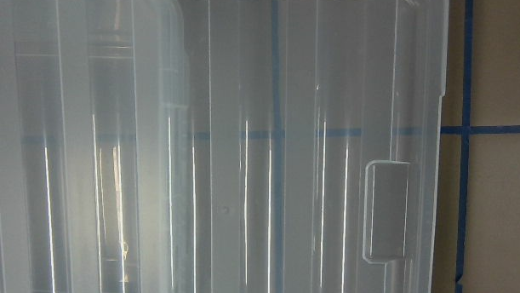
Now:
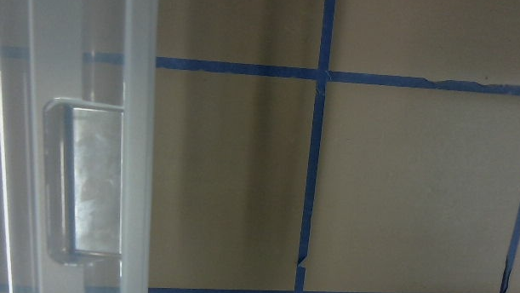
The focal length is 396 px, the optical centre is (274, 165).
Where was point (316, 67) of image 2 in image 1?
[460, 125]
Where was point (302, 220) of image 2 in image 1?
[457, 244]
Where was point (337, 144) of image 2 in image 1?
[481, 181]
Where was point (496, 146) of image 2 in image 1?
out of view
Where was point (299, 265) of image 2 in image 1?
[457, 282]
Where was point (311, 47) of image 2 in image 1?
[456, 110]
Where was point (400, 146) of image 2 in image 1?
out of view
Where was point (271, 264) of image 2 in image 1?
[434, 283]
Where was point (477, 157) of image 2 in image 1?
out of view
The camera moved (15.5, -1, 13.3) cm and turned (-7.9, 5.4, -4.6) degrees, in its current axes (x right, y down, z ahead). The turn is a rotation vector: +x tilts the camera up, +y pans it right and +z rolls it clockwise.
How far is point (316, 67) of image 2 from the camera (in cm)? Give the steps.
Same point in image 1: (460, 125)
Lens distortion: small
Without the rotation = (460, 125) rotated by (7.9, -5.4, 4.6) degrees = (424, 85)
Shift in x = 424 - 316 = 108 px
Pixels from centre = 424 - 274 = 150 px
Depth = (focal length × move right - pixels from centre × move ahead) / shift = (396 × 15.5 - 150 × 13.3) / 108 = (6138 - 1995) / 108 = 4143 / 108 = 38.4 cm
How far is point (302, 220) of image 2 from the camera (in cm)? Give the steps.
Same point in image 1: (457, 244)
Lens distortion: small
Without the rotation = (457, 244) rotated by (7.9, -5.4, 4.6) degrees = (406, 199)
Shift in x = 406 - 302 = 104 px
Pixels from centre = 406 - 274 = 132 px
Depth = (focal length × move right - pixels from centre × move ahead) / shift = (396 × 15.5 - 132 × 13.3) / 104 = (6138 - 1755.6) / 104 = 4382.4 / 104 = 42.1 cm
